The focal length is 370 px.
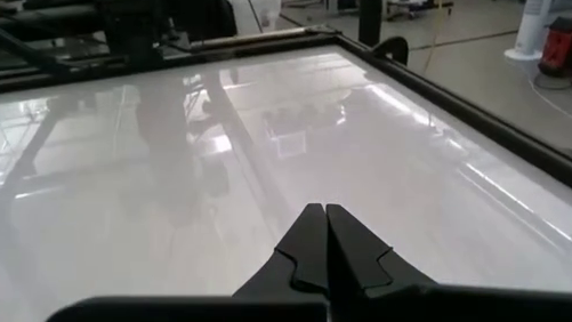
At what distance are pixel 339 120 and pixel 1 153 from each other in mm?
464

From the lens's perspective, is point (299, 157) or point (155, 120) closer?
point (299, 157)

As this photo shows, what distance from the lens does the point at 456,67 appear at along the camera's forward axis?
320.7 cm

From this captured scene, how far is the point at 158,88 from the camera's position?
2.284ft

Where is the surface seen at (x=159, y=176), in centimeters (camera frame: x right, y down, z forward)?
(-14.5, 1.8, 41.7)

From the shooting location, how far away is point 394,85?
668mm

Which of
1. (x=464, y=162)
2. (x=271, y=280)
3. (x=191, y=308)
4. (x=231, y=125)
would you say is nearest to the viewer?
(x=191, y=308)

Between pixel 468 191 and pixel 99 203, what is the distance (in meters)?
0.376

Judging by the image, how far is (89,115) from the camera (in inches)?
23.10

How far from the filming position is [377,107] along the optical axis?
58.0cm

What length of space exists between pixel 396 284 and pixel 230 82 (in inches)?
26.98

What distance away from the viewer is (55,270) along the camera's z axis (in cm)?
29.5

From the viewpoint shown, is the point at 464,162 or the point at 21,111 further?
the point at 21,111

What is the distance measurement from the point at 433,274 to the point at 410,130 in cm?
26.0

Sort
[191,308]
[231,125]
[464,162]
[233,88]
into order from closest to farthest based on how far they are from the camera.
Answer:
[191,308] → [464,162] → [231,125] → [233,88]

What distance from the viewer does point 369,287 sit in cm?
6.1

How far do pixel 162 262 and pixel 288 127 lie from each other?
280 mm

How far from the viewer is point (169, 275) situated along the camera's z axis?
0.288 metres

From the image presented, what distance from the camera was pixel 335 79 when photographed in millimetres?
707

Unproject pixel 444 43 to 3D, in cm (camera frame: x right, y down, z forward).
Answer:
(166.8, -123.2, 389.3)

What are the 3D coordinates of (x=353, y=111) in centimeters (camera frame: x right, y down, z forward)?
(10.3, -7.6, 56.9)

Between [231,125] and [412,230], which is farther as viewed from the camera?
[231,125]

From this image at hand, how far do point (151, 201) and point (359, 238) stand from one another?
0.333 metres
